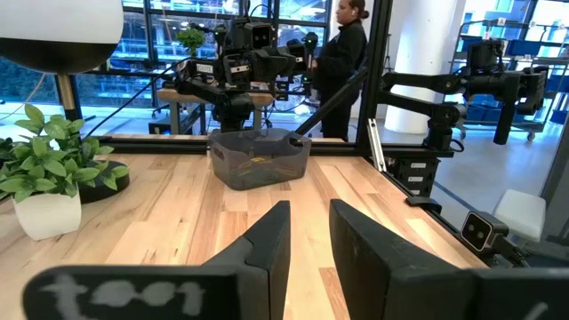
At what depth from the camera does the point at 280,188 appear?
0.58m

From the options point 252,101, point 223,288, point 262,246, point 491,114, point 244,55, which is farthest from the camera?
point 491,114

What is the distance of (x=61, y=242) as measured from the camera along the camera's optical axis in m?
0.38

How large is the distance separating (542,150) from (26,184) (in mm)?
5399

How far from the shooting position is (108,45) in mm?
442

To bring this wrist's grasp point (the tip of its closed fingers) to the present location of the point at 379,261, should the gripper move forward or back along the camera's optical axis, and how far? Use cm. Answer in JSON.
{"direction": "back", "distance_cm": 4.6}

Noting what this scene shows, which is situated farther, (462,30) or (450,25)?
(462,30)

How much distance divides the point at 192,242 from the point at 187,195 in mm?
147

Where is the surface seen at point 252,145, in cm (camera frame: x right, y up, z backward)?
(-7.6, 4.0, -65.0)

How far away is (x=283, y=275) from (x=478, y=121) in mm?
5296

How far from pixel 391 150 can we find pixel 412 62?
314.9 centimetres

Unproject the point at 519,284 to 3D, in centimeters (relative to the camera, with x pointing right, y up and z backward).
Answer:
(3.0, -1.5, -3.6)

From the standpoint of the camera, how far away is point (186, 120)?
2375mm

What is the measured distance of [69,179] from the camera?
0.34 metres

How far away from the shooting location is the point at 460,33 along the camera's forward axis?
358.7 centimetres

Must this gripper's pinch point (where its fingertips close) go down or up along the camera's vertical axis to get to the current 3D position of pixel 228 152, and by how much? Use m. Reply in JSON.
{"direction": "up", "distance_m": 0.038}

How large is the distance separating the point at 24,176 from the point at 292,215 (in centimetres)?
35.5

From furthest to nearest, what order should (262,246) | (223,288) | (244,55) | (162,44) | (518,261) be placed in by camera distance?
(162,44), (244,55), (518,261), (262,246), (223,288)

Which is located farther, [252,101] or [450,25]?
[450,25]

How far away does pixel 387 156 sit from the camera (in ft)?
2.72

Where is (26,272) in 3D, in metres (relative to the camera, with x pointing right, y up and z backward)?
(-0.302, -0.127, -0.331)

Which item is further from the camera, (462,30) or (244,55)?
(462,30)

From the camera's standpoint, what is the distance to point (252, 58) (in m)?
0.55

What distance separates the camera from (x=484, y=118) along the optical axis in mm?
4371

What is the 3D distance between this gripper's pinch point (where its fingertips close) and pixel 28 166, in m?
0.37

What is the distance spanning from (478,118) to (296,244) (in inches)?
197.30

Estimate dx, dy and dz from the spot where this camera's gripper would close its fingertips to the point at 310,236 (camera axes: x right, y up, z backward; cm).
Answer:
(2.6, -9.1, -32.2)
